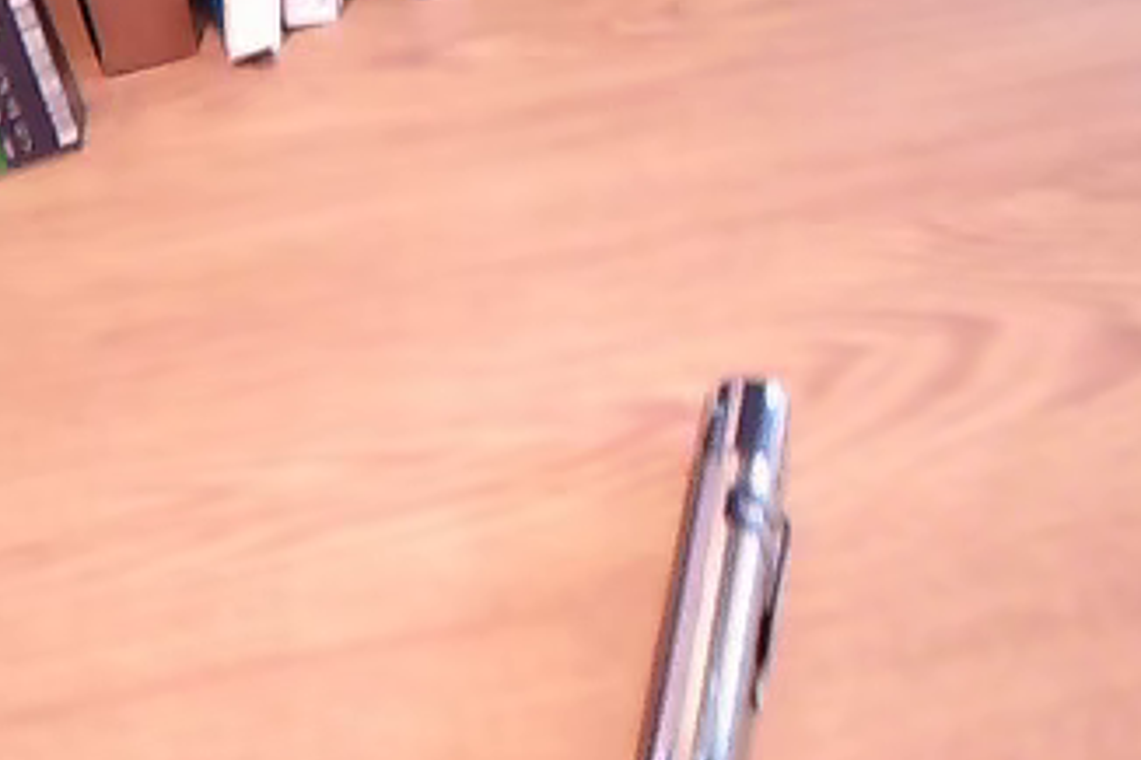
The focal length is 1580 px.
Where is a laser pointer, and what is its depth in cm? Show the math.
Pixel: (712, 649)
Opposite edges: (664, 641), (767, 660)
Span in the image = √((767 - 664)² + (660 - 641)²) = 105 px
Real span ≈ 1.8 cm
Depth = focal length × real span / span in the image = 1580 × 1.8 / 105 = 27.1 cm
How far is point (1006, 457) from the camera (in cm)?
29.5
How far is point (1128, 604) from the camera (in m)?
0.266
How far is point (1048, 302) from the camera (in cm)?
32.3
